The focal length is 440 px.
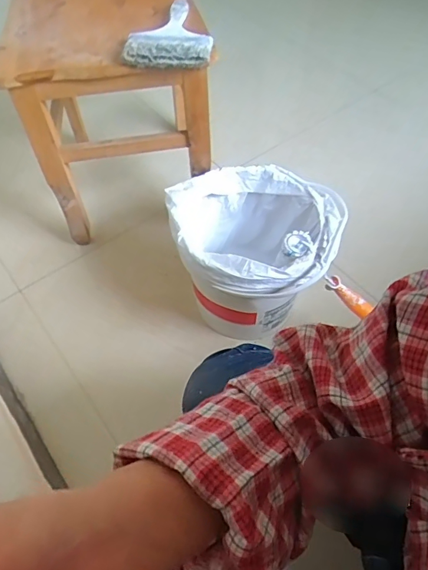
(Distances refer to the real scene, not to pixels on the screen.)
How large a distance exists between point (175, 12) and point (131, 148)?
0.794 ft

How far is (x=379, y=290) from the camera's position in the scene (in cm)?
121.8

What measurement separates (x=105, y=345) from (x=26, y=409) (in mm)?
179

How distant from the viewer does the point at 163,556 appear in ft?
0.652

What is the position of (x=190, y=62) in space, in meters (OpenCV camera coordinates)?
(-0.035, -0.339, 0.669)

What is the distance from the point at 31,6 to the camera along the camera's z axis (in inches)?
30.35

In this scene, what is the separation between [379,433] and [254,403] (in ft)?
0.250

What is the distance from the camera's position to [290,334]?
32.3 cm

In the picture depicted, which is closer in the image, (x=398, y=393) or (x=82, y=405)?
(x=398, y=393)

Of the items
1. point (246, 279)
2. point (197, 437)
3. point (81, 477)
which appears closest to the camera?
point (197, 437)

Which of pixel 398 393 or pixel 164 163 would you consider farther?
pixel 164 163

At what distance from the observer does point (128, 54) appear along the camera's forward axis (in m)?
0.666

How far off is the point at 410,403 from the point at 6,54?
0.746 meters

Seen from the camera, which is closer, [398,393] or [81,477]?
[398,393]

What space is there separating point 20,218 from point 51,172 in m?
0.277

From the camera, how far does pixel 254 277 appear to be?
2.208 feet

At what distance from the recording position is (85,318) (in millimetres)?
902

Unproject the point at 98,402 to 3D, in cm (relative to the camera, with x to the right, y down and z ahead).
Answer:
(-21.1, 21.6, 80.9)

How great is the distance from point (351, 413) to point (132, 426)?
597mm

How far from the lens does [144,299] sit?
0.928 m

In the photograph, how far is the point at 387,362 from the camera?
27.0cm

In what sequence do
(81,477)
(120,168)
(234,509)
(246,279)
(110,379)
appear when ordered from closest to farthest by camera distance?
(234,509), (246,279), (81,477), (110,379), (120,168)

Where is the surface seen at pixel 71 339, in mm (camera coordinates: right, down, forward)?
(-283, 108, 876)
